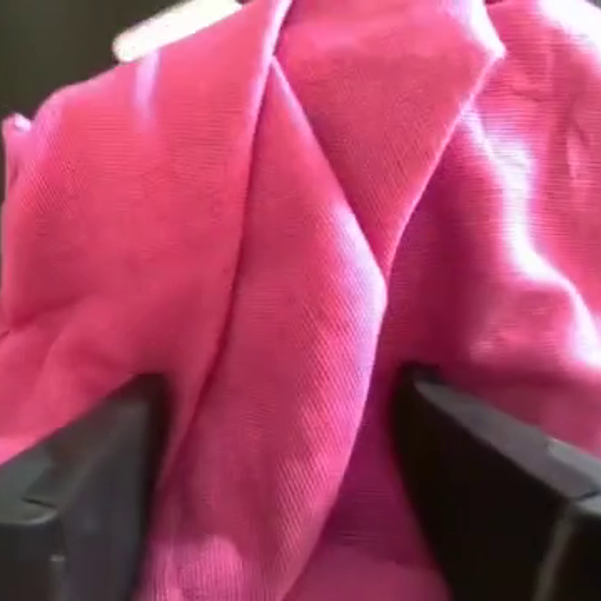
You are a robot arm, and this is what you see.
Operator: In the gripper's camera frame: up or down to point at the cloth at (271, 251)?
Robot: That's a move up.
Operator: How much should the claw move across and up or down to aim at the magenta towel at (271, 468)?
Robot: Correction is 0.4 centimetres left and 0.1 centimetres down.
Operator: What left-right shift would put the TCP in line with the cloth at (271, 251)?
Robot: 0.4 centimetres left.
